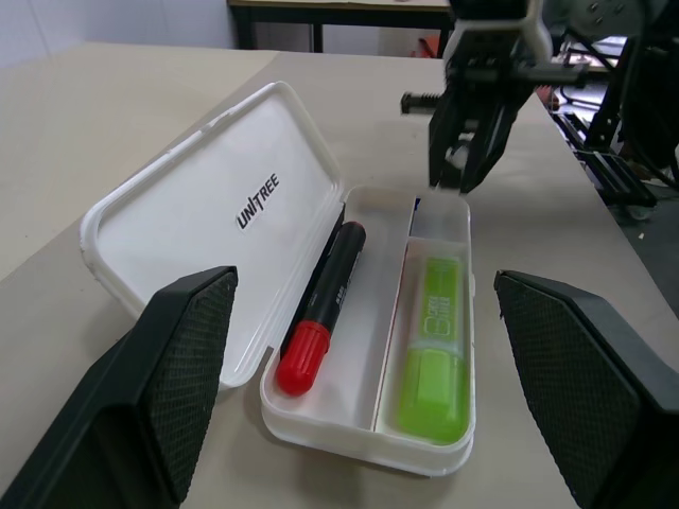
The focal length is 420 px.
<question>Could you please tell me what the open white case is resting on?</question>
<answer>The open white case is resting on a table.</answer>
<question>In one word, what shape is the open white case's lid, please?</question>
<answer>Rectangular</answer>
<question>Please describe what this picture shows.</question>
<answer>An open white case with a black and red marker and a lime-green highlighter inside sits on a table, with dark gripper fingers on either side and a black robotic arm or gripper behind it.</answer>
<question>Check whether the distance from the camera to the marker at (324, 306) exceeds 30 centimeters.</question>
<answer>No.</answer>
